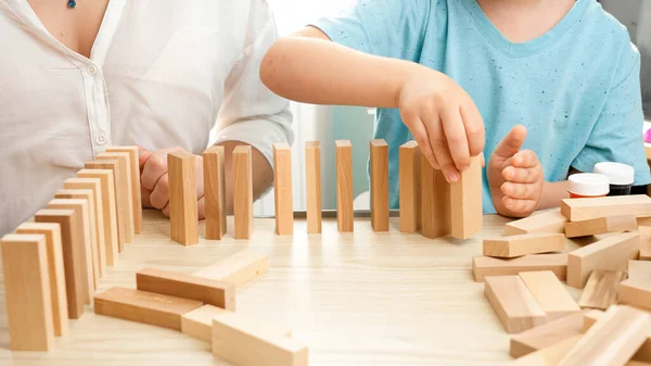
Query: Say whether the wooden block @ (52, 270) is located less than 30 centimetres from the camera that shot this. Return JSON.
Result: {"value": false}
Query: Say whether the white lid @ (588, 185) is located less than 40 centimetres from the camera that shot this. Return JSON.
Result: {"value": false}
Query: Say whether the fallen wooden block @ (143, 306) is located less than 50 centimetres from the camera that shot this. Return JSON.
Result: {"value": false}
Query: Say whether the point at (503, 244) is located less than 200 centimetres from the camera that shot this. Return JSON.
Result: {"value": true}
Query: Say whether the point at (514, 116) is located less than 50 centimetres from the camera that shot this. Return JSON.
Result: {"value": false}
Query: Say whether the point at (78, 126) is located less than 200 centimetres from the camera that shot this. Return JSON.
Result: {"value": true}
